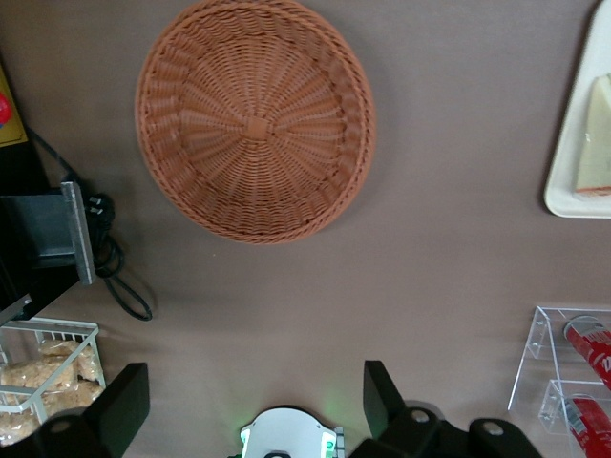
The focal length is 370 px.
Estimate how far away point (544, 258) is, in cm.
53.1
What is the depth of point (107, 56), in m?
0.48
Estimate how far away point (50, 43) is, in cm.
47.9
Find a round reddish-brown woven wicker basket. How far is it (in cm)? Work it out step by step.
Location: (255, 116)
Edge pixels: (136, 121), (374, 121)
Size in the image = 374 - 136 = 238 px
Real size ≈ 28.8 cm
Distance = focal length · real size / size in the image = 370 · 28.8 / 238 = 44.8 cm
